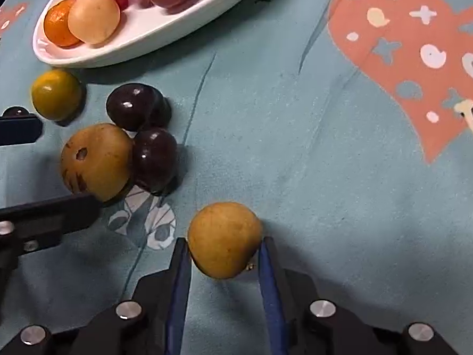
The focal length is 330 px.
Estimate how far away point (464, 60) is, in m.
0.14
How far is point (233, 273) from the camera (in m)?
0.11
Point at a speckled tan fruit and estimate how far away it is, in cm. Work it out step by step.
Pixel: (223, 236)
Endpoints: (202, 271), (242, 205)
Span in the image = sqrt((242 - 202)**2 + (271 - 205)**2) = 77 px
Real span ~ 2.8 cm
Depth = focal length * real span / span in the image = 330 * 2.8 / 77 = 12.0 cm
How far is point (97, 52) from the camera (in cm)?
18.9
